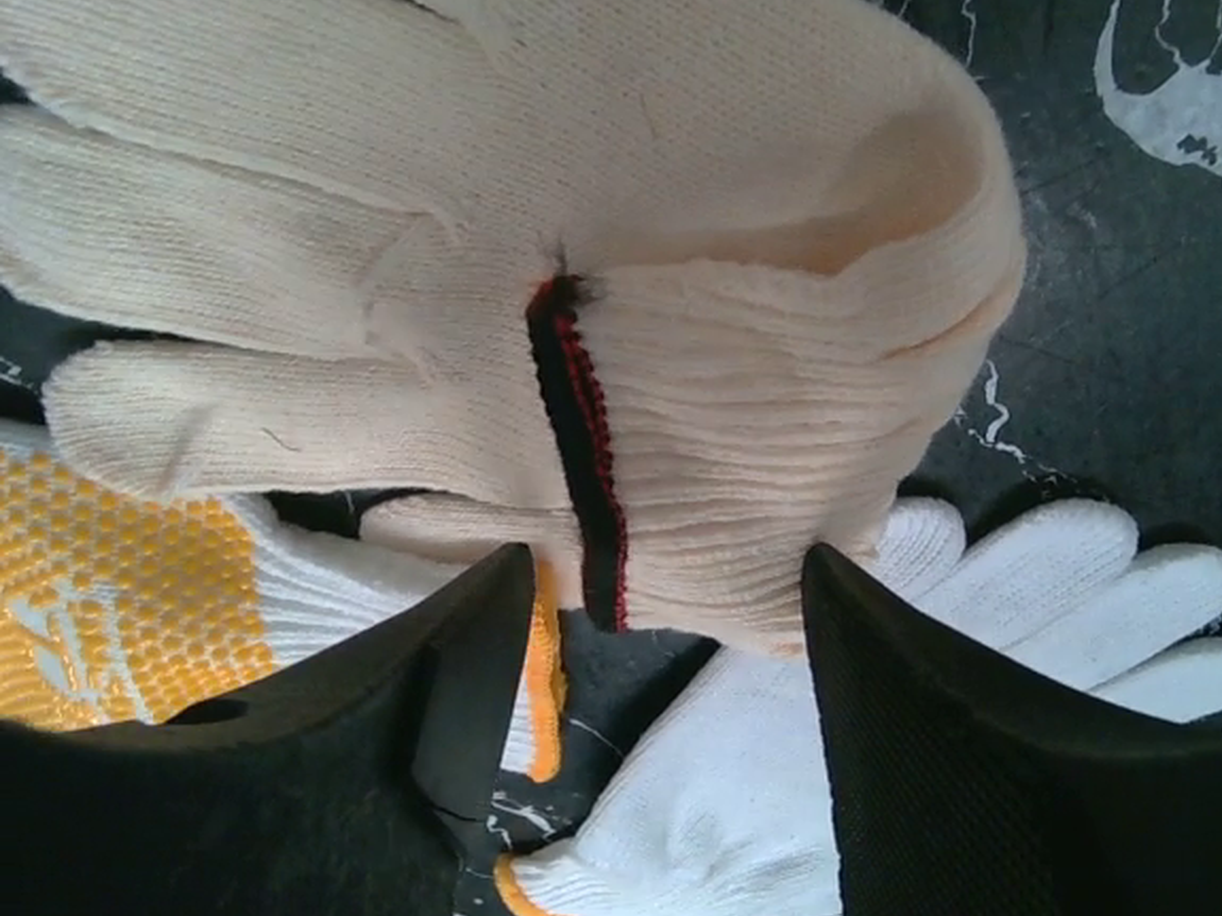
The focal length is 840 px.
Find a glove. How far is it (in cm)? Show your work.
Position in the image: (606, 239)
Edges: (13, 291), (1016, 291)
Size in pixels = 1016 − 13 = 1003 px
Actual size ≈ 14.8 cm
Depth = focal length × actual size ÷ size in pixels = 840 × 14.8 ÷ 1003 = 12.4 cm
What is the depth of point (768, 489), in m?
0.130
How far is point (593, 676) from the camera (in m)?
0.201
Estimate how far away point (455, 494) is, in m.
0.161
